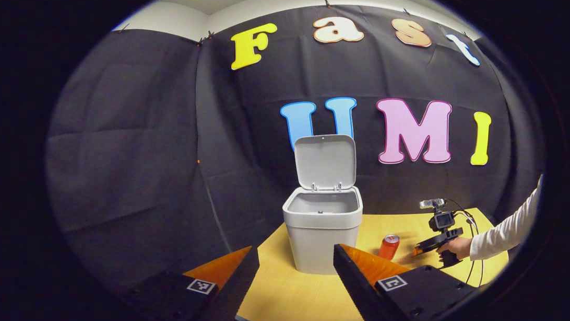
Is the spot at (237, 120) or is the boxy grey plastic bin @ (323, 234) the farther one from the camera?

the spot at (237, 120)

How far is the can @ (389, 246) from me, looking through this camera, in centimetres?

40.2 centimetres

What's the depth of the spot at (377, 138) in this frame, in centimetres?

64.6 centimetres

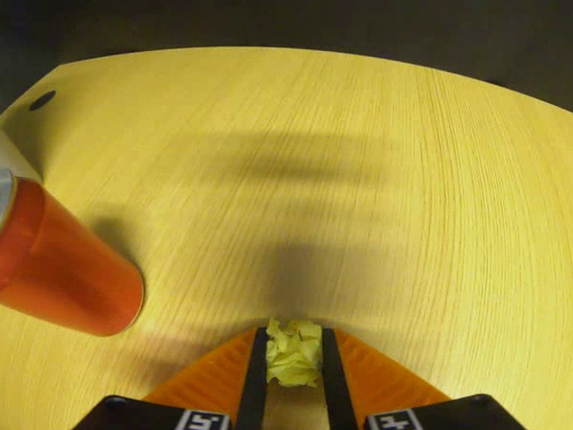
Is the spot at (148, 123) or is the paper @ (293, 352) the farther one from the camera?

the spot at (148, 123)

How far is the spot at (118, 258) from me, looking through this camera, in centimetres?

15.8 centimetres

What's the depth of the spot at (330, 303) in this frame, in centimetres?

17.1 centimetres

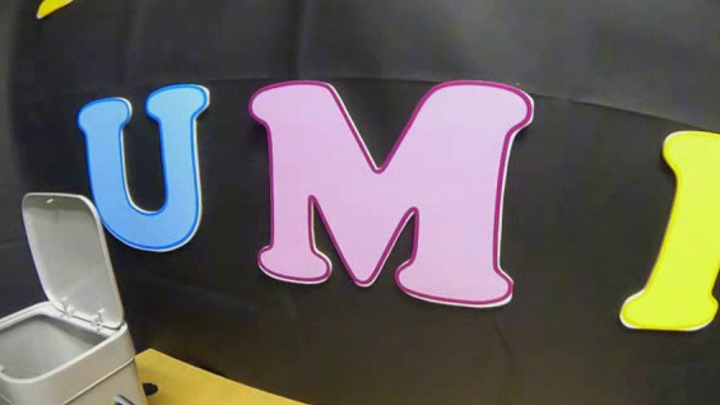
How far is the spot at (354, 107) from me, looking through this camera, in centimetres?

55.3 centimetres

What's the depth of the spot at (552, 355) in this frame, in centimetres?

52.6 centimetres

